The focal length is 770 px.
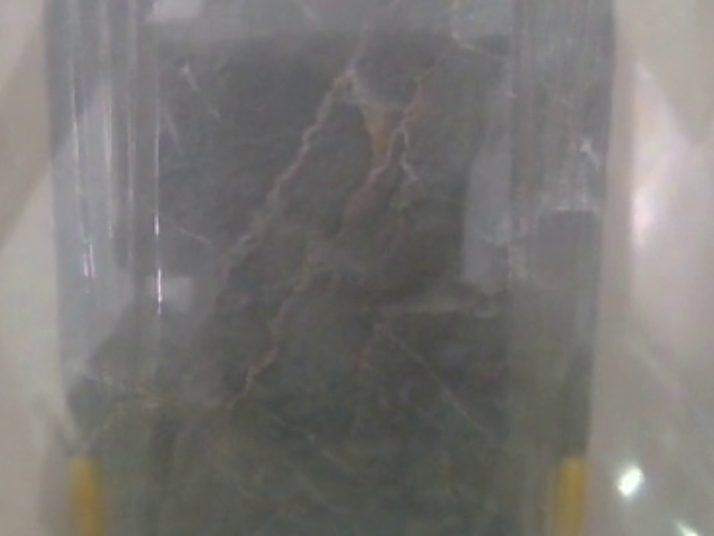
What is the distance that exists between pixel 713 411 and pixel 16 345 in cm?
9.4

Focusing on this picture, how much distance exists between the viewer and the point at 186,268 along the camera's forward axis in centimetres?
10.5

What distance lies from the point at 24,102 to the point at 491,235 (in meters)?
0.07

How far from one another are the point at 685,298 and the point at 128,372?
0.07 m

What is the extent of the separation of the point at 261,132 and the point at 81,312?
0.04m

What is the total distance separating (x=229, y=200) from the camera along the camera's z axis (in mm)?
104

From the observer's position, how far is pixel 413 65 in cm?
10.2

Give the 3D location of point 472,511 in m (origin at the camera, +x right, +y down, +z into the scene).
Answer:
(0.015, 0.031, 0.102)

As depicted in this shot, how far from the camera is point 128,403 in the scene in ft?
0.35

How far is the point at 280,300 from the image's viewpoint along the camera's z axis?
10.4 centimetres

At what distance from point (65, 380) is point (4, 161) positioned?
33 millimetres

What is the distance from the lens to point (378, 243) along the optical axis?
10.2cm

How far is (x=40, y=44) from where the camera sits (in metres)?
0.11

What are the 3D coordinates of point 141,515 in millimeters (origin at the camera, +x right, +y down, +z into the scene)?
(-29, 34, 106)

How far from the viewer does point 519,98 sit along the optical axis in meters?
0.10

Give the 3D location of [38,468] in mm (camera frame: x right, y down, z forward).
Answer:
(-45, 28, 107)

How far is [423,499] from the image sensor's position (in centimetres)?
10.2

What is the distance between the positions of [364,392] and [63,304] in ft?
0.14
